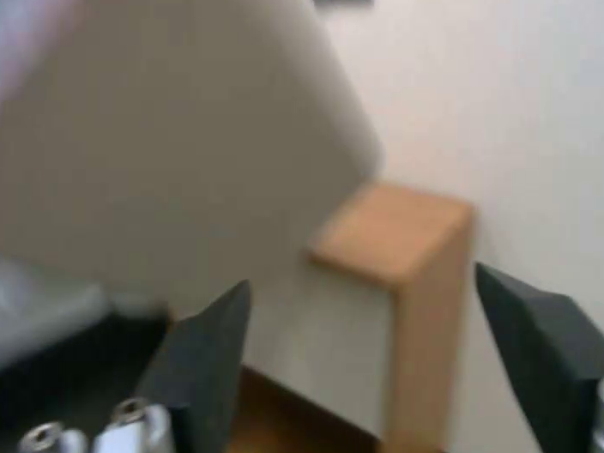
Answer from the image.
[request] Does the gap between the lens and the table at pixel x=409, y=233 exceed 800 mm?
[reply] no
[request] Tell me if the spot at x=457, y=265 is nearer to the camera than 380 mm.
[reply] no
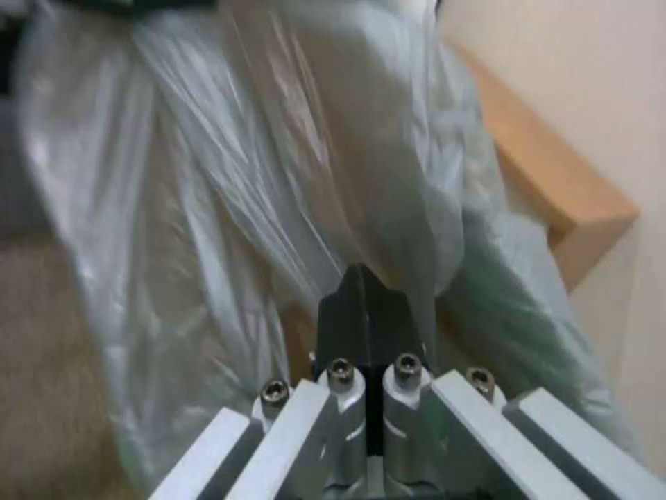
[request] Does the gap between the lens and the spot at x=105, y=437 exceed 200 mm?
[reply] yes
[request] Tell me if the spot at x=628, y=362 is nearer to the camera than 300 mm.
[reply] no
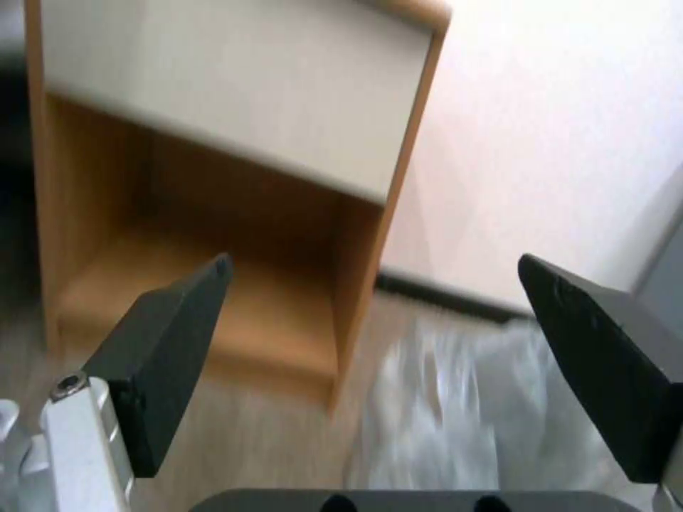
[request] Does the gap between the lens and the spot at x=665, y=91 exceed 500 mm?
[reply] yes
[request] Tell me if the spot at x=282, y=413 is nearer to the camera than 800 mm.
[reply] yes
